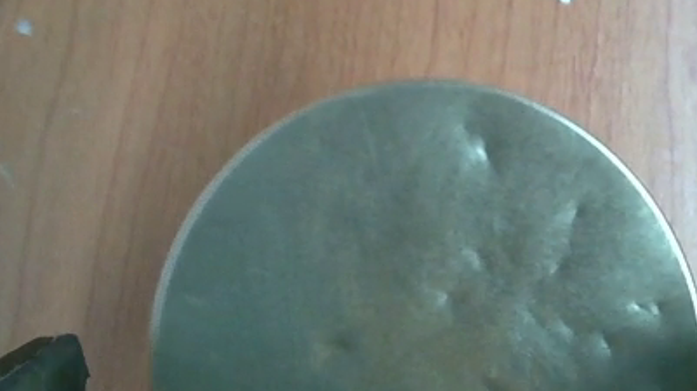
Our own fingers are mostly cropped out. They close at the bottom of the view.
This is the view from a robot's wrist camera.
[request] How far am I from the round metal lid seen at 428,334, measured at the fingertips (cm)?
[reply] 0.8
